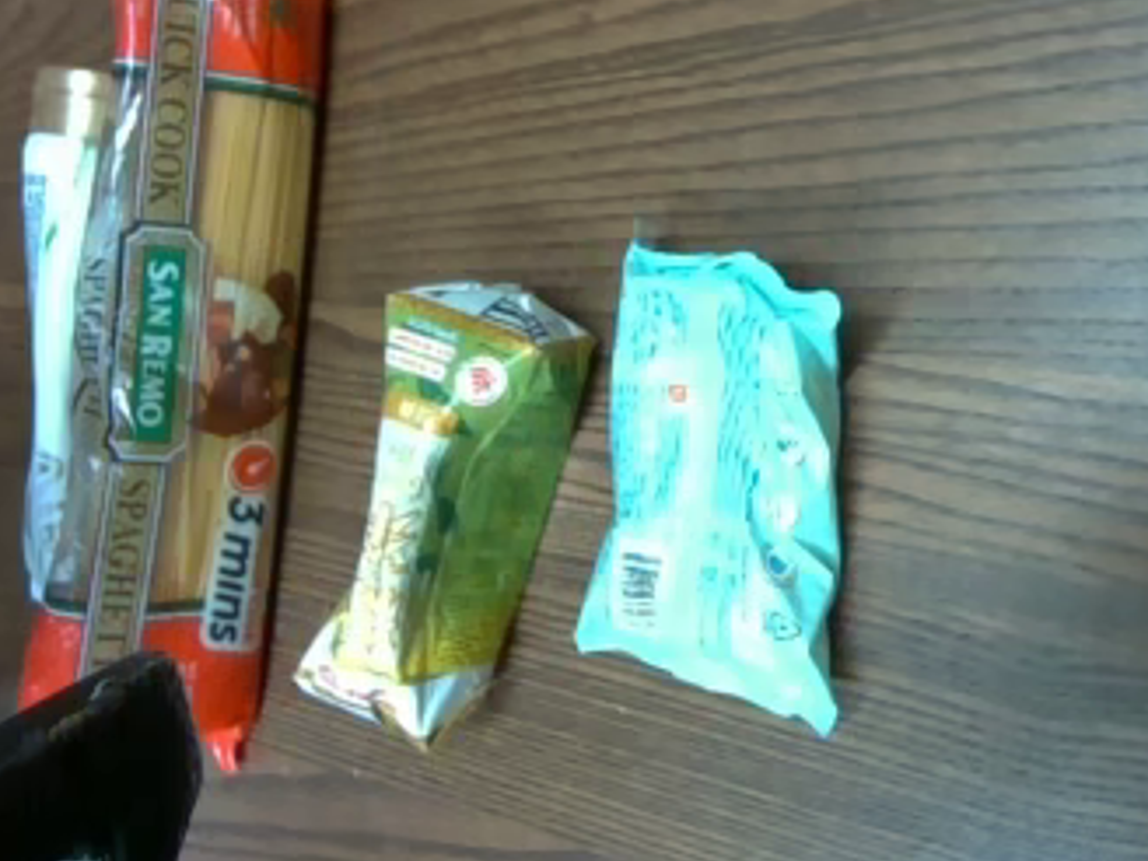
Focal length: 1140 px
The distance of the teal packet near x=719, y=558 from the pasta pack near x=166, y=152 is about 229 millimetres.
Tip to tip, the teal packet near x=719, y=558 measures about 123 millimetres.
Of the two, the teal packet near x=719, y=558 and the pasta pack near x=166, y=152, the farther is the pasta pack.
